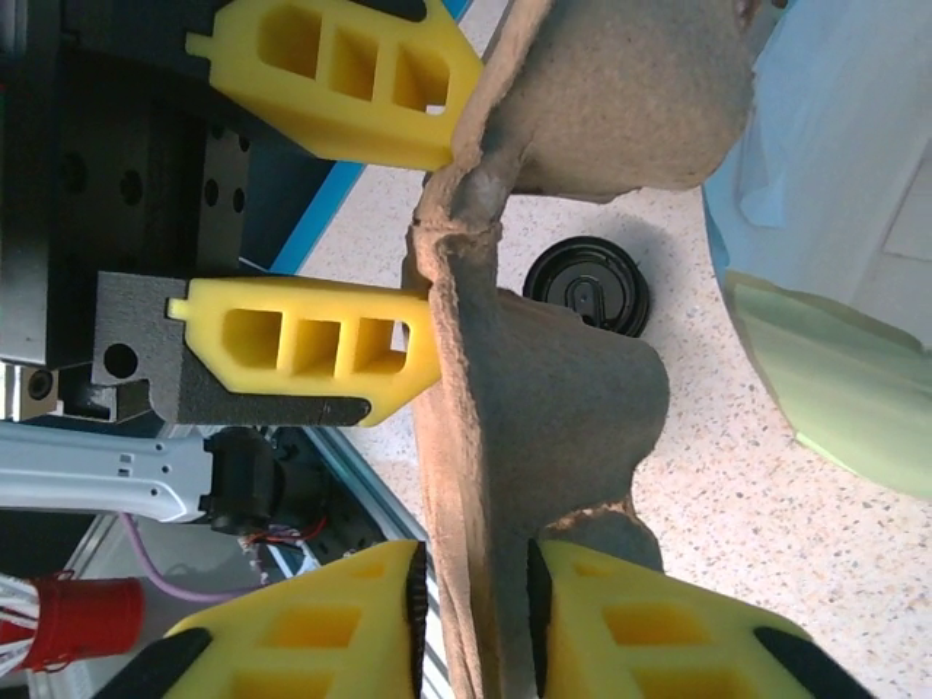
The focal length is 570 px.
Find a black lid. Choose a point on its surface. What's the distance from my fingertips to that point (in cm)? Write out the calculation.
Where the fingertips would meet: pixel (476, 567), depth ~ 9.3 cm
Black lid: pixel (587, 275), depth ~ 44.2 cm
Forward = object depth - fingertip depth = 44.2 - 9.3 = 34.9 cm
Right of the fingertips ~ 9.1 cm
Down from the fingertips ~ -9.6 cm
Straight-line distance = sqrt(forward**2 + right**2 + down**2) = sqrt(34.9**2 + 9.1**2 + (-9.6)**2) = 37.3 cm
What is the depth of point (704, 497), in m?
0.395
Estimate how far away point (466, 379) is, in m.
0.080
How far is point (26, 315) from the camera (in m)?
0.091
